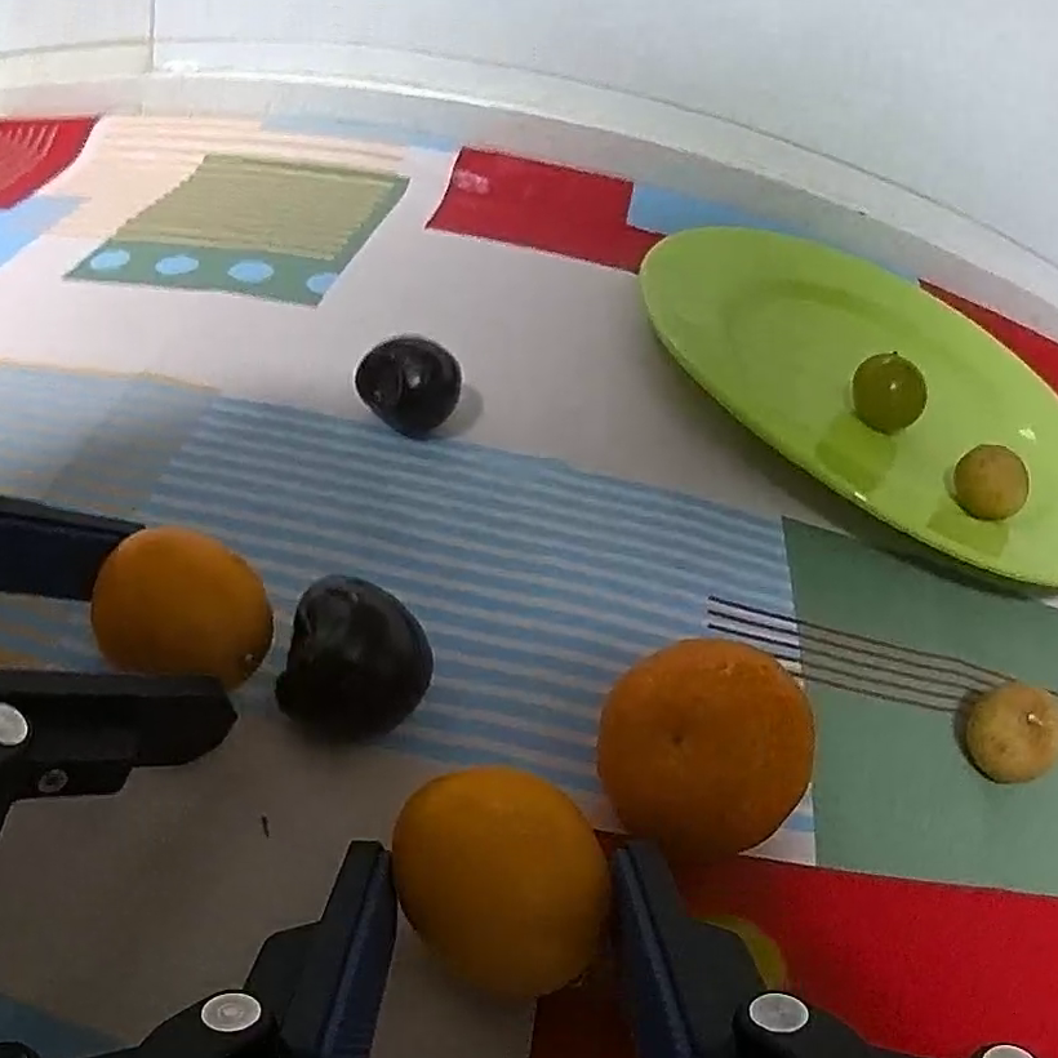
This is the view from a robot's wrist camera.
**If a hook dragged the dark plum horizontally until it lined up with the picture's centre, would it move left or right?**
right

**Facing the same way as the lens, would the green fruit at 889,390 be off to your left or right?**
right

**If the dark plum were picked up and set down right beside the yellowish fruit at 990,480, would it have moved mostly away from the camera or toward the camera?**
away from the camera

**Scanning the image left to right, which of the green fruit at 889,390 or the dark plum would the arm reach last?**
the green fruit

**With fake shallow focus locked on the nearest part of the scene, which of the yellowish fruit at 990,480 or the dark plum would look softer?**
the yellowish fruit

